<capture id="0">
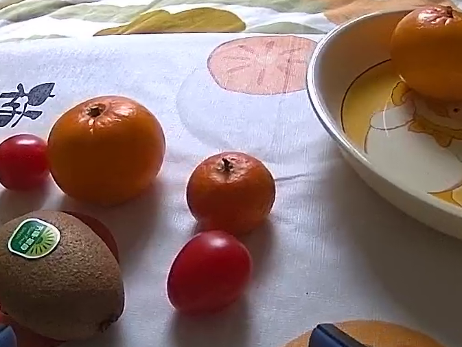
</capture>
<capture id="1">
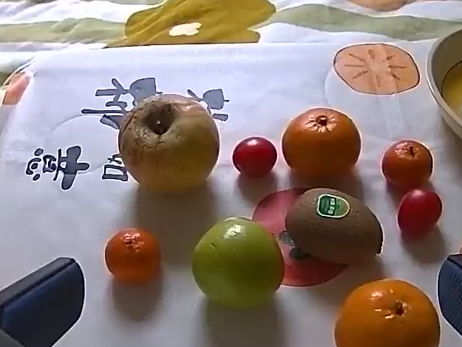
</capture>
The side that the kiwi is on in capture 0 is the left.
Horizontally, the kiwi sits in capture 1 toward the right.
